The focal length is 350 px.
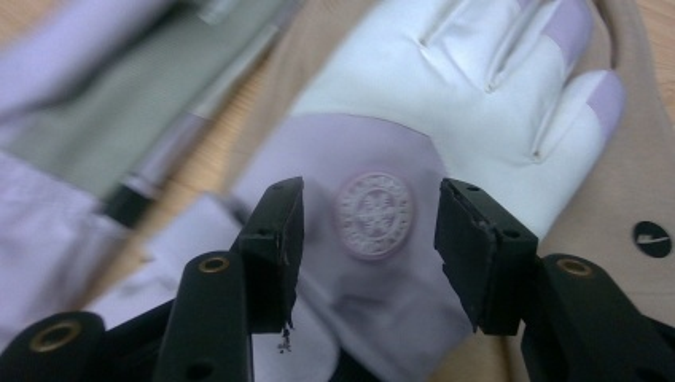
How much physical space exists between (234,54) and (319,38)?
1.95 inches

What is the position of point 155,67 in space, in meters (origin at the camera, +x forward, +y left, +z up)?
(0.200, 0.106, 0.072)

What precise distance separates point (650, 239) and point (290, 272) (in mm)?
160

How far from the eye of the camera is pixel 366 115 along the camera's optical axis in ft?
0.456

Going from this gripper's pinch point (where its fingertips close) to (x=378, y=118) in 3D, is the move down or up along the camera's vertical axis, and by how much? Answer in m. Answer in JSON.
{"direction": "up", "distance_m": 0.035}

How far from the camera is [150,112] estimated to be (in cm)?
19.0

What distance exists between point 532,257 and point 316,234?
6.4 cm

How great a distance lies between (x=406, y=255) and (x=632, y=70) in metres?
0.166

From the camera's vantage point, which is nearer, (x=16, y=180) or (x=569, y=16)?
(x=569, y=16)

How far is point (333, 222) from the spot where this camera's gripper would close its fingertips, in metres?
0.011

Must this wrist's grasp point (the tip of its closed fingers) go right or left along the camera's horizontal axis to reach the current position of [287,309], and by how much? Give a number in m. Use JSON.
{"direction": "left", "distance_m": 0.020}

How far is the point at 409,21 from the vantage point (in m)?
0.156

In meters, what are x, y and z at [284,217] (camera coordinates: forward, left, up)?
(0.079, 0.012, -0.006)

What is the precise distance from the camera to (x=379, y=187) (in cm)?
11.7

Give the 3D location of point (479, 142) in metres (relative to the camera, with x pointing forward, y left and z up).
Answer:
(0.131, -0.054, 0.018)

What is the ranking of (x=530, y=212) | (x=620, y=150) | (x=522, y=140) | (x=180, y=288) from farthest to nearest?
(x=620, y=150) > (x=522, y=140) > (x=530, y=212) > (x=180, y=288)

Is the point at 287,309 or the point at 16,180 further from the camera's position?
the point at 16,180

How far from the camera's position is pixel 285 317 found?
76 mm

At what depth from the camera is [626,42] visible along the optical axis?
0.579 ft

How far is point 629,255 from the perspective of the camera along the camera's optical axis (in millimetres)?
146

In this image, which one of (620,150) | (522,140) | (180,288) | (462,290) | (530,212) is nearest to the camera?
(180,288)

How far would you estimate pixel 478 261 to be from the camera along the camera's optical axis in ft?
0.247

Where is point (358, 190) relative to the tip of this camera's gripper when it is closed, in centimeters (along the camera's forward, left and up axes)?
(0.5, 0.1, 0.7)

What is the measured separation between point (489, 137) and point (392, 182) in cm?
4.7

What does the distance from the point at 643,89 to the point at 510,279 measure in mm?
171

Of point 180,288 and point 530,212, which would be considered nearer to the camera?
point 180,288

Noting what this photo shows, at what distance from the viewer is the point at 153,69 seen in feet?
0.655
